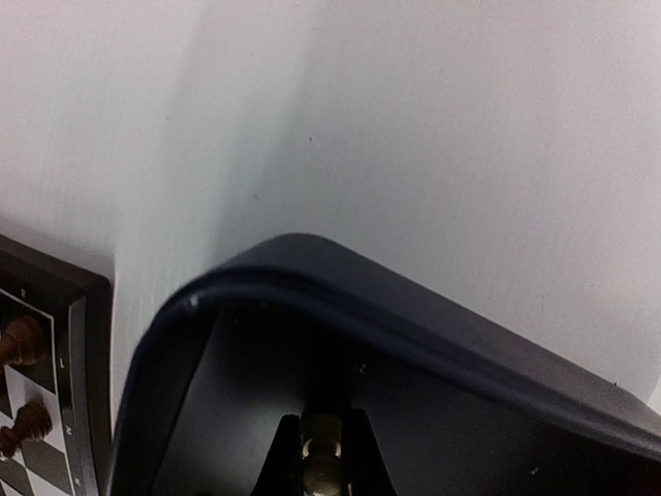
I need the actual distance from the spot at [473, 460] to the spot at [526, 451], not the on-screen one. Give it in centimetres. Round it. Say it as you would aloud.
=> Two centimetres.
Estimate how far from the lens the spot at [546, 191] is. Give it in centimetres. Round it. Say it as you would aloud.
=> Ten centimetres.
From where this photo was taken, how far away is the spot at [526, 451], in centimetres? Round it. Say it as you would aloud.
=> Eleven centimetres.
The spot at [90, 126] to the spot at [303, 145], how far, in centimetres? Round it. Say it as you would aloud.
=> Eight centimetres.
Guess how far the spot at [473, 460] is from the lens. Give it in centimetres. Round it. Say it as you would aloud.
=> Eleven centimetres.
